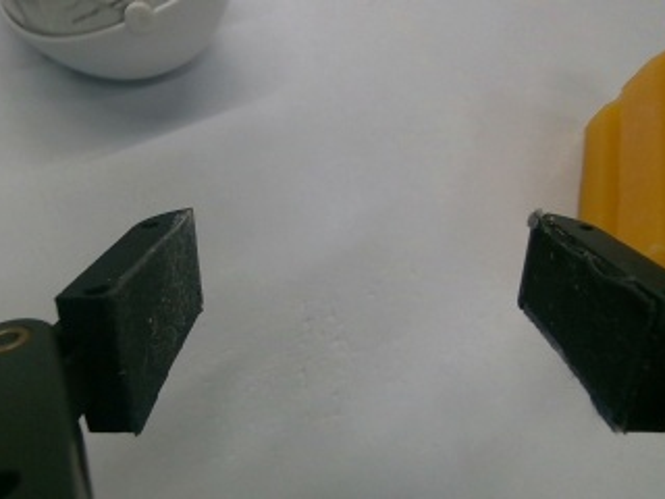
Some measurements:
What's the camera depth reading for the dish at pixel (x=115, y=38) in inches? 6.2 inches
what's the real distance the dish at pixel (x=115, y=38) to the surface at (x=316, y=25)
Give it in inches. 4.3 inches
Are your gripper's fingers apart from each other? Yes, they're apart.
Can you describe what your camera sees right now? My two black gripper fingers are open over a pale, mostly empty surface, with part of a white rounded object at the top left and part of a yellow-orange object at the right edge.
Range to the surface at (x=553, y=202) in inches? 8.1 inches
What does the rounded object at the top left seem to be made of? It looks like plastic.
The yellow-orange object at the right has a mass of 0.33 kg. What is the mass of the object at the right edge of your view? 0.33 kg
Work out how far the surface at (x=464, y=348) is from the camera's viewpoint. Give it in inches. 6.5 inches
